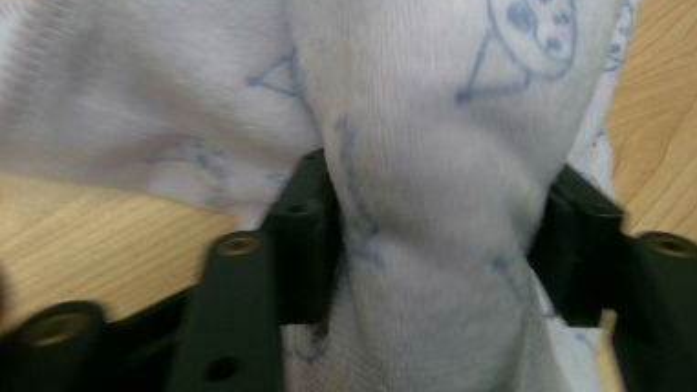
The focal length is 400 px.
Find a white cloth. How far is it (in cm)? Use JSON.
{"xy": [203, 63], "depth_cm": 11.2}
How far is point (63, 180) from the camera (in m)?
0.13
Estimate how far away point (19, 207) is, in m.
0.13
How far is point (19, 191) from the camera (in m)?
0.13
